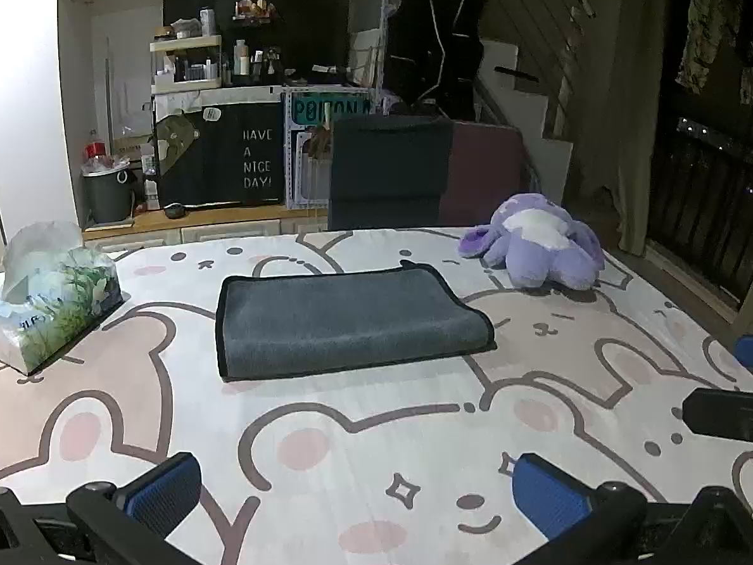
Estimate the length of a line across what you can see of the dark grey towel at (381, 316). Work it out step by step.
True size ~ 29.9 cm
Endpoints: (216, 330), (473, 309)
Size in pixels = sqrt((473 - 216)**2 + (330 - 309)**2) = 258 px
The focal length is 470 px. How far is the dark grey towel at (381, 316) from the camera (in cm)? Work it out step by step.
Depth = focal length * true size / size in pixels = 470 * 29.9 / 258 = 54.5 cm
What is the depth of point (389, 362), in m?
0.502
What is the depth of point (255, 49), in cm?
184.8
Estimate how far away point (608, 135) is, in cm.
267.4
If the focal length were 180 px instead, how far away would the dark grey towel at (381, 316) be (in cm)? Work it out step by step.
Depth = focal length * true size / size in pixels = 180 * 29.9 / 258 = 20.9 cm
